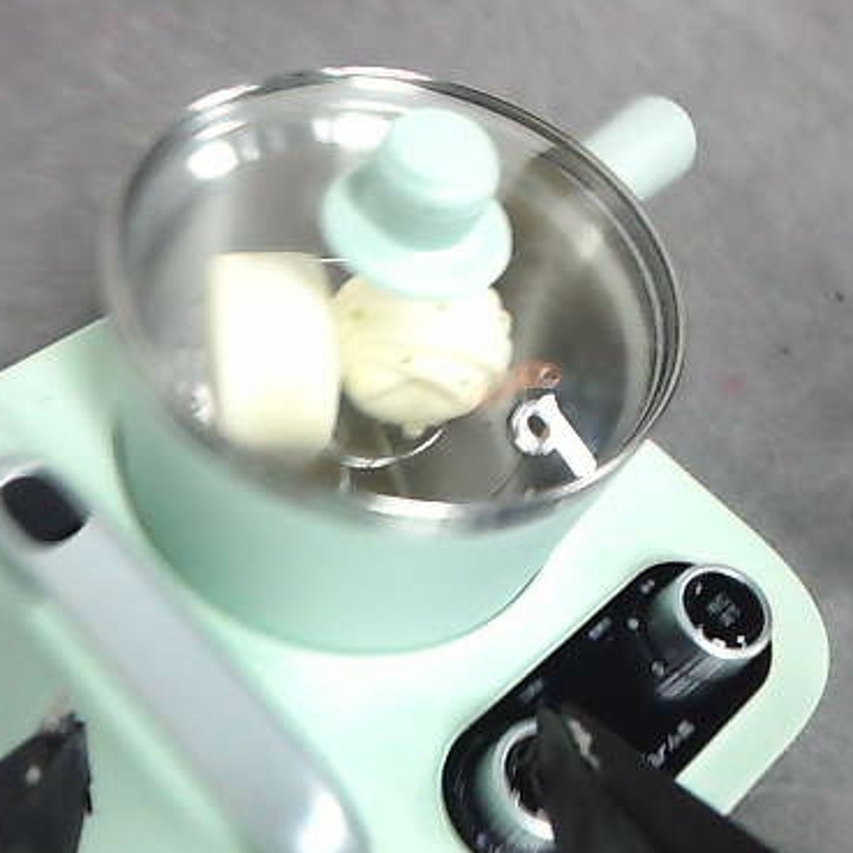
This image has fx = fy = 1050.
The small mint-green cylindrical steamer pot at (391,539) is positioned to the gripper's right.
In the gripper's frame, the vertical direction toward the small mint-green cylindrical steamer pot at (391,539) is down.
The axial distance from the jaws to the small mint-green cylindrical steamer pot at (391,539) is 13.4 cm.
